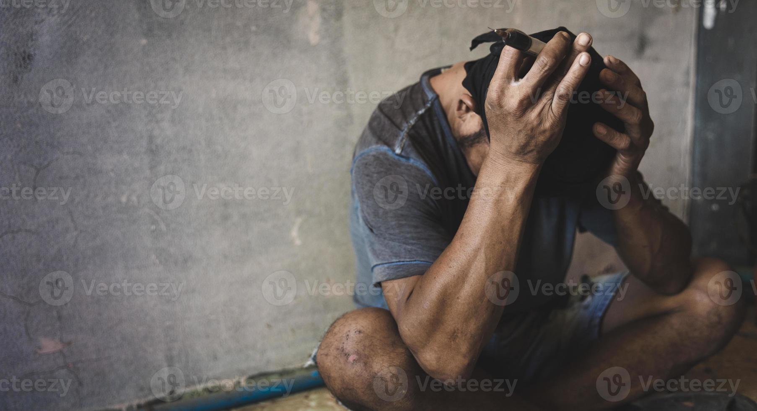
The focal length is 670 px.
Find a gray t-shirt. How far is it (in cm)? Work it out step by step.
Location: (438, 201)
Edge pixels: (352, 164), (613, 244)
Size in the image = sqrt((613 - 352)^2 + (244 - 164)^2) = 273 px
Physical size: about 35.2 cm
Distance = focal length * physical size / size in the image = 670 * 35.2 / 273 = 86.4 cm
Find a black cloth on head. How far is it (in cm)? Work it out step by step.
Location: (579, 123)
Edge pixels: (478, 36), (605, 170)
Size in the image = sqrt((605 - 478)^2 + (170 - 36)^2) = 185 px
Physical size: about 21.7 cm
Distance = focal length * physical size / size in the image = 670 * 21.7 / 185 = 78.6 cm
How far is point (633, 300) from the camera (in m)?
0.997
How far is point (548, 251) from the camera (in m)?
0.962
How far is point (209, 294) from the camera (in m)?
1.123
